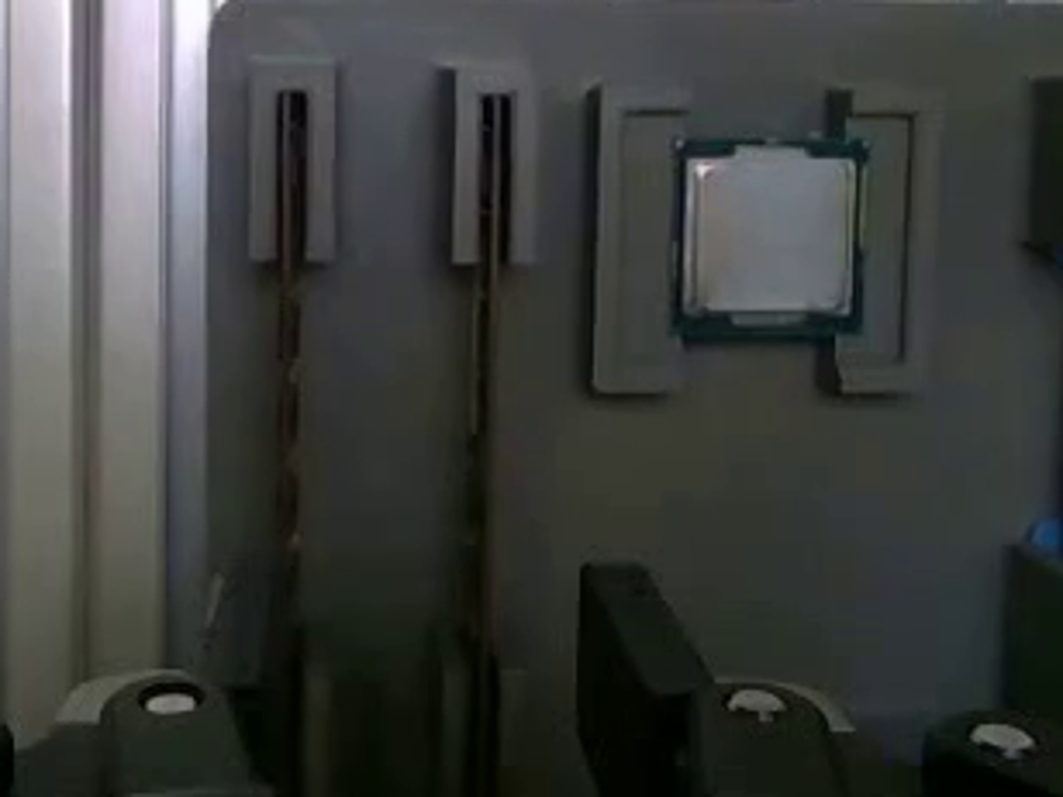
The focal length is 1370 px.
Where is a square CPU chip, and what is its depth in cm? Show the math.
Pixel: (764, 205)
Edge pixels: (769, 143), (769, 336)
Apparent size = 336 − 143 = 193 px
True size ≈ 3.6 cm
Distance from the camera = focal length × true size ÷ apparent size = 1370 × 3.6 ÷ 193 = 25.6 cm
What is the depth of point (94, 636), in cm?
27.5
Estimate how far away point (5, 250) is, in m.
0.270
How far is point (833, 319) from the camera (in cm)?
25.7
